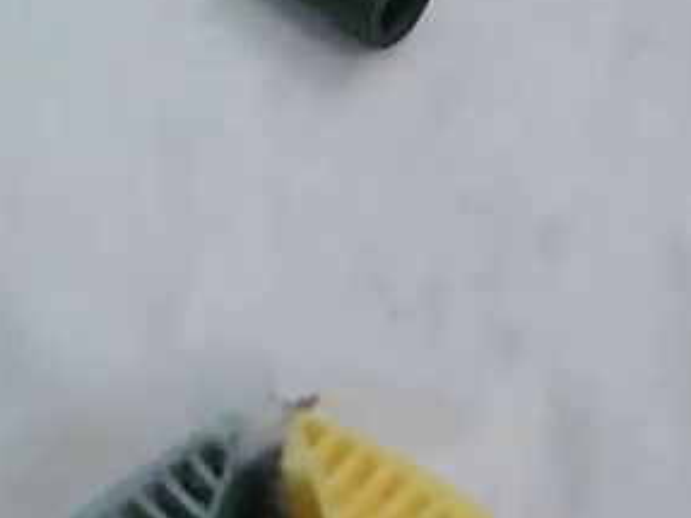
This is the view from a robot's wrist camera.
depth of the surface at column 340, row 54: 200 mm
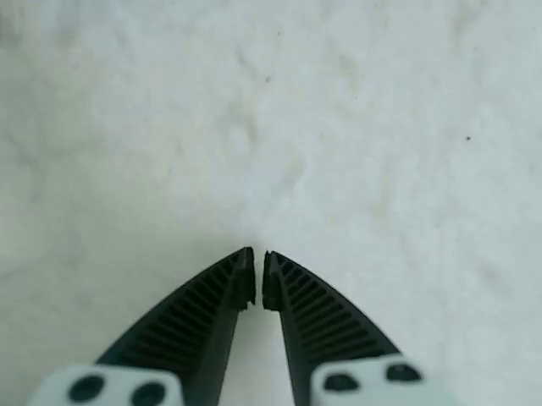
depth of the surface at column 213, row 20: 155 mm
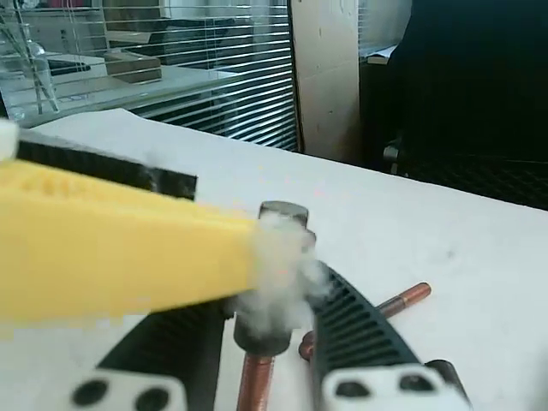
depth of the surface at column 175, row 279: 81 mm
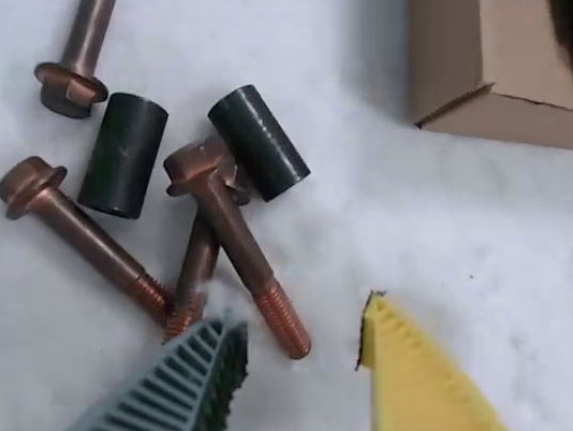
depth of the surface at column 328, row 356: 171 mm
